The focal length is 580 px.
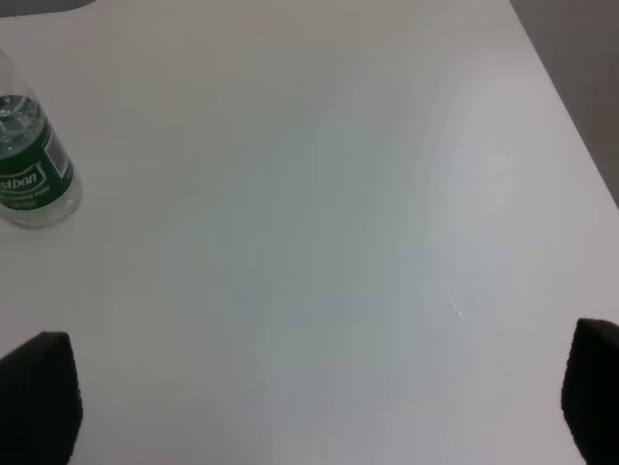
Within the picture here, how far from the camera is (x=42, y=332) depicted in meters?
0.37

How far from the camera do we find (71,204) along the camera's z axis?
0.41 meters

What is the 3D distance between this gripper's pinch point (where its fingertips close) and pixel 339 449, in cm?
23.4

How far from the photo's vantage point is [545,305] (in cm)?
39.2

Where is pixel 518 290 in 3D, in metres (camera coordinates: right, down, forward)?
(0.144, 0.037, 0.399)

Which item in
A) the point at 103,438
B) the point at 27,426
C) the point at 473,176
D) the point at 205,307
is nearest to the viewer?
the point at 27,426

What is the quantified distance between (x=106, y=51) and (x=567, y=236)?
0.42 meters

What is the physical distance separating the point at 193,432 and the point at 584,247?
0.968 ft

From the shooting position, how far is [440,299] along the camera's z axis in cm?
39.4

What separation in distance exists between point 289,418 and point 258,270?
10.5 cm

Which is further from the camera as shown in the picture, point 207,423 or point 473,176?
point 473,176

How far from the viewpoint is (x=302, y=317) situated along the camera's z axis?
1.265 ft

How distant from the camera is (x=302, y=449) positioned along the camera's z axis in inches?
13.19

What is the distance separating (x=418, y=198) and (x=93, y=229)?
242mm

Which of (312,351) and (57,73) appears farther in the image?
(57,73)

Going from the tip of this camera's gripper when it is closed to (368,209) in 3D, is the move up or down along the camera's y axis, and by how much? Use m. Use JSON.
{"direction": "up", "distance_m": 0.051}

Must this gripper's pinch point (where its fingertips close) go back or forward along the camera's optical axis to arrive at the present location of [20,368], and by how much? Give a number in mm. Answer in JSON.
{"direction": "back", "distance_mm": 21}

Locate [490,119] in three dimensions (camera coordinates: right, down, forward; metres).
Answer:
(0.156, -0.099, 0.498)

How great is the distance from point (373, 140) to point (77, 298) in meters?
0.26

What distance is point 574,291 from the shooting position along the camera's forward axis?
0.40m

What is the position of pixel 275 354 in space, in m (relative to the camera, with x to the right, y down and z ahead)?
(-0.020, 0.075, 0.370)

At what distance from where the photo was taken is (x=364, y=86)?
52.2 centimetres

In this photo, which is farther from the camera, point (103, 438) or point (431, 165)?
point (431, 165)

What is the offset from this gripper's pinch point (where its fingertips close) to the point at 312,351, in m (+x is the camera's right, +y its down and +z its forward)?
(-0.001, 0.042, 0.251)

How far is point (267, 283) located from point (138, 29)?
311mm

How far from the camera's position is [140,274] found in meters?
0.40

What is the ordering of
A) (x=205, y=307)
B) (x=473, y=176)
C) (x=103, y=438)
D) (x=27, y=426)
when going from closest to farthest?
(x=27, y=426) < (x=103, y=438) < (x=205, y=307) < (x=473, y=176)
